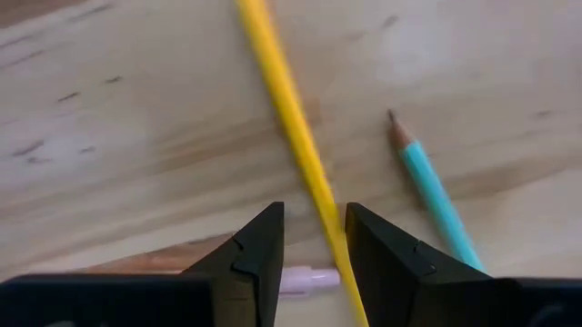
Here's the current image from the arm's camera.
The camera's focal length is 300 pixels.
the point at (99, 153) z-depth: 10.3 centimetres
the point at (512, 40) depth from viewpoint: 9.2 centimetres
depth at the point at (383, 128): 10.1 centimetres
